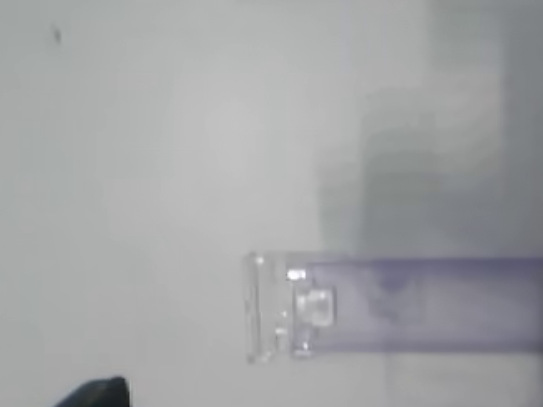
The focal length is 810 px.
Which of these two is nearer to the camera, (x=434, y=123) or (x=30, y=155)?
(x=434, y=123)

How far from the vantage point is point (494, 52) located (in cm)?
27.1

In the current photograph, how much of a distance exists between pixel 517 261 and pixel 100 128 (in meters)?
0.155

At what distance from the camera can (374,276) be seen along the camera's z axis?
0.289 m

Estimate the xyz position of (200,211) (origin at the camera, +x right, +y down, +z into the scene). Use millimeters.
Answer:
(-25, 3, 295)

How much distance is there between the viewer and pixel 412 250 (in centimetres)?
28.5

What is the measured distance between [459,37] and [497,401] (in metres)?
0.130

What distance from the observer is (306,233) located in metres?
0.290

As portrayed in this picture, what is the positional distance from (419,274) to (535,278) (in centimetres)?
4.1

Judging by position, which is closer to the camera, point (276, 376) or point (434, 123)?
point (434, 123)

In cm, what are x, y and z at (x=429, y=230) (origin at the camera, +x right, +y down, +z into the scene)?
(5.6, 0.9, 28.3)

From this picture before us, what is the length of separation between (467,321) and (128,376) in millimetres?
127

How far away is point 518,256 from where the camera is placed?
0.280 m

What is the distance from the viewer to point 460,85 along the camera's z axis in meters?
0.274

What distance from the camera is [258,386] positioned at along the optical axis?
0.991ft

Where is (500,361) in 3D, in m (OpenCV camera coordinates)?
(0.082, 0.057, 0.286)

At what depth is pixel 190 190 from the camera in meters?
0.294

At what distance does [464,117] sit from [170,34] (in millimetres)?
105

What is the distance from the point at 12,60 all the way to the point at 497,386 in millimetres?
207

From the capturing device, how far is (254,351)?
0.300 m

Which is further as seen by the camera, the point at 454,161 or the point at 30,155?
the point at 30,155
